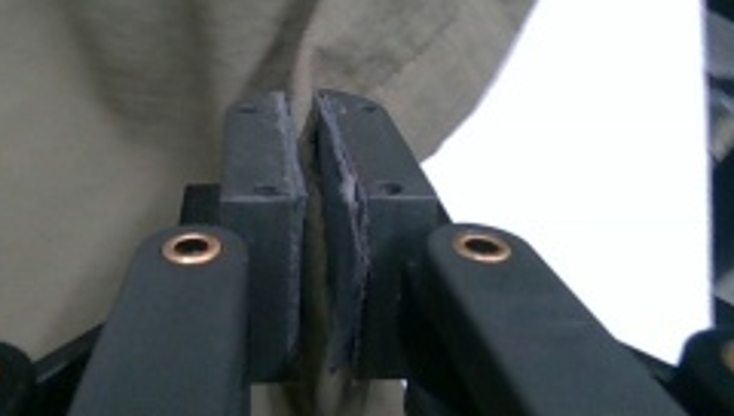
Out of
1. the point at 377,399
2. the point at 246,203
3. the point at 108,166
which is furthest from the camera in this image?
the point at 108,166

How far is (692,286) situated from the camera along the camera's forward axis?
18.4cm

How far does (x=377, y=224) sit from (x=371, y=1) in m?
0.076

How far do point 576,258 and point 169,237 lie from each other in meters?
0.124

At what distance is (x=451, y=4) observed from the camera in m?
0.166

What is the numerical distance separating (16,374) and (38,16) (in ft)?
0.373

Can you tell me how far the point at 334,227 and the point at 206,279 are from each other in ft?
0.101

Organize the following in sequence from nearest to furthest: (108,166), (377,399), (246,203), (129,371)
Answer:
(129,371) < (246,203) < (377,399) < (108,166)

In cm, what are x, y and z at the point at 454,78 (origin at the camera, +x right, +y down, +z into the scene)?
(2.0, -3.1, 16.2)

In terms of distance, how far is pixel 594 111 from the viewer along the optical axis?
20.4 cm

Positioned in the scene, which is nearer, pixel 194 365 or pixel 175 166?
pixel 194 365

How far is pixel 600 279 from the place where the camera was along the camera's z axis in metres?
0.175

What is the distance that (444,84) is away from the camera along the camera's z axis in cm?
16.0

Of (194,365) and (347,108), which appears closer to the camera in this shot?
(194,365)

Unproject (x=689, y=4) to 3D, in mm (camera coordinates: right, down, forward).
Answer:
(109, -70, 244)

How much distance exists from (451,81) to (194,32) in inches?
2.41

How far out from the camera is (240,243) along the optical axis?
77mm

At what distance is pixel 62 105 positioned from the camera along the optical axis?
13.4 centimetres

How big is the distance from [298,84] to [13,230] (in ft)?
0.205

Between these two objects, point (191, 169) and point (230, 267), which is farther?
point (191, 169)

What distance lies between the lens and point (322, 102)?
0.122m

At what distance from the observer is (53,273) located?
11.4 centimetres

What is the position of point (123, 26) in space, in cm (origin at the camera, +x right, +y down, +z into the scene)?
(-5.5, -4.1, 14.2)
